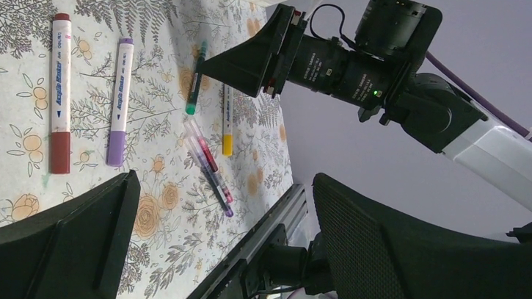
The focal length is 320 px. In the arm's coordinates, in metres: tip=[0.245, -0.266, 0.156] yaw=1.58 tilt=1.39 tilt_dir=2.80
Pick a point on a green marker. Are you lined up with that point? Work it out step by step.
Green marker: at (191, 106)
Going straight down, the gripper lands at: (35, 193)
Error right in the picture ≈ 0.168 m
Error up in the picture ≈ 0.123 m
Picture right, in the arm's axes = (cos(yaw), sin(yaw)) = (cos(1.58), sin(1.58)) = (-0.009, 1.000)
Picture up, in the arm's axes = (-sin(yaw), cos(yaw)) = (-1.000, -0.009)
Move = error right * picture right + error up * picture up = 0.168 * (-0.009, 1.000) + 0.123 * (-1.000, -0.009) = (-0.125, 0.167) m
Target = tip + move = (0.245, -0.266) + (-0.125, 0.167) = (0.120, -0.099) m
Distance to move = sqrt((-0.125)^2 + 0.167^2) = 0.209 m
Lined up (within 0.02 m)? 0.209 >= 0.02, so no
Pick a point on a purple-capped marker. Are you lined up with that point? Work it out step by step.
Purple-capped marker: at (126, 44)
Going straight down, the gripper lands at: (35, 193)
Error right in the picture ≈ 0.052 m
Error up in the picture ≈ 0.144 m
Picture right, in the arm's axes = (cos(yaw), sin(yaw)) = (cos(1.58), sin(1.58)) = (-0.009, 1.000)
Picture up, in the arm's axes = (-sin(yaw), cos(yaw)) = (-1.000, -0.009)
Move = error right * picture right + error up * picture up = 0.052 * (-0.009, 1.000) + 0.144 * (-1.000, -0.009) = (-0.144, 0.051) m
Target = tip + move = (0.245, -0.266) + (-0.144, 0.051) = (0.101, -0.215) m
Distance to move = sqrt((-0.144)^2 + 0.051^2) = 0.153 m
Lined up (within 0.02 m)? 0.153 >= 0.02, so no
